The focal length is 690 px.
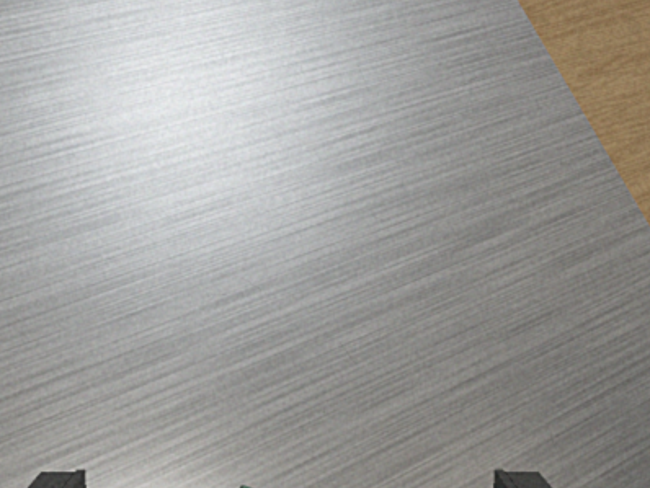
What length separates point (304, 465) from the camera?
0.254 metres

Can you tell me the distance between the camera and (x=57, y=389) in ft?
0.782

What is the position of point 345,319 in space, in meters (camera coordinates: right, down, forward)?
(0.008, 0.031, 0.280)

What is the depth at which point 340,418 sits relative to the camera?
26.5 centimetres

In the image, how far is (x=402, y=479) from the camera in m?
0.264

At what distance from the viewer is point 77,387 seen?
24.1 cm

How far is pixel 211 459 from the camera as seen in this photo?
0.245 metres

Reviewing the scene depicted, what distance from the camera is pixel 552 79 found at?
36.0cm

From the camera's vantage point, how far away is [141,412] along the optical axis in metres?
0.244

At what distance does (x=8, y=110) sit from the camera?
0.270 meters

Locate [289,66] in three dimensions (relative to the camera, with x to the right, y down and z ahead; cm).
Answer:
(-1.6, -8.0, 31.6)
